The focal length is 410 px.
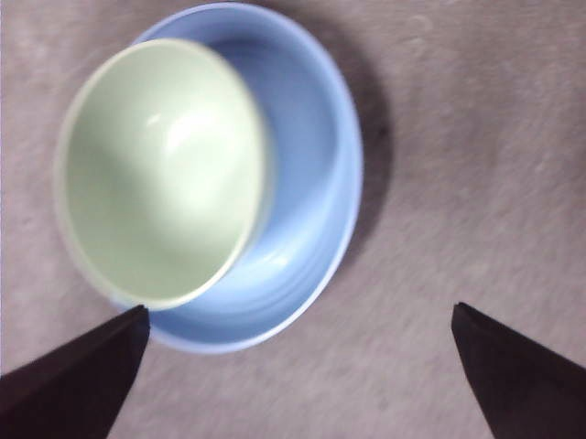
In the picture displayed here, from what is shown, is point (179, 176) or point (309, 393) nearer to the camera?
point (309, 393)

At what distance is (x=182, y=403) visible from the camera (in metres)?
0.283

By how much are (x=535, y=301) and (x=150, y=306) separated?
19.1cm

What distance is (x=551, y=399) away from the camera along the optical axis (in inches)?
3.17

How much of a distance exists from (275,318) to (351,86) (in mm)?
140

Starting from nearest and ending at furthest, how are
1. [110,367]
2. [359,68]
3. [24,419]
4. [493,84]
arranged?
[24,419] < [110,367] < [493,84] < [359,68]

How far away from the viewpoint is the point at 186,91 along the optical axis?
249 millimetres

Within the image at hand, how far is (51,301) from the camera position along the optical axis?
33.1 centimetres

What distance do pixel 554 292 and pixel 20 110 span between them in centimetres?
40.1

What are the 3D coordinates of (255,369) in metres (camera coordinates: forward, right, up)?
(0.261, -0.028, -0.095)

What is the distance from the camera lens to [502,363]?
0.316 ft

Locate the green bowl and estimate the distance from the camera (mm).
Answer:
(160,175), 278 mm

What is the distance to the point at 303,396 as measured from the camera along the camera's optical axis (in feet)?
0.815

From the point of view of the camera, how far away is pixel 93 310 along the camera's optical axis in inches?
12.35

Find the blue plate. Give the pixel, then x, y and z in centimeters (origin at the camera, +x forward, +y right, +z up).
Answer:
(316, 196), at (24.2, 0.9, 1.3)

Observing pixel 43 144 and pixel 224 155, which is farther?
pixel 43 144

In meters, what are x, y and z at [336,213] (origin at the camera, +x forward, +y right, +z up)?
(0.232, 0.020, 0.003)

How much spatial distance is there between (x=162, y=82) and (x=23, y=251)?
208 millimetres

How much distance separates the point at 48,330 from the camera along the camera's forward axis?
13.10 inches
